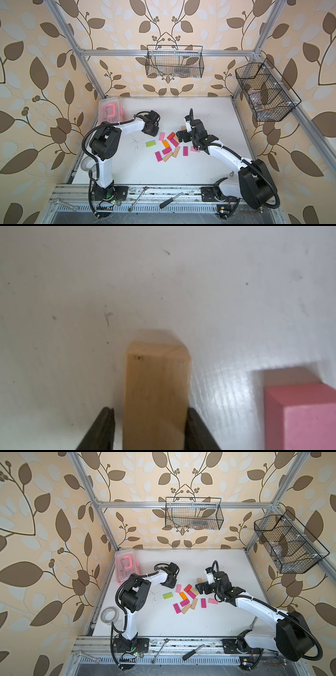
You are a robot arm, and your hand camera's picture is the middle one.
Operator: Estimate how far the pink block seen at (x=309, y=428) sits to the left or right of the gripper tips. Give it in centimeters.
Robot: 7.0 cm right
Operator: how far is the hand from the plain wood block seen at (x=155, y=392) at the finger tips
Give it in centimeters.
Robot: About 2.8 cm
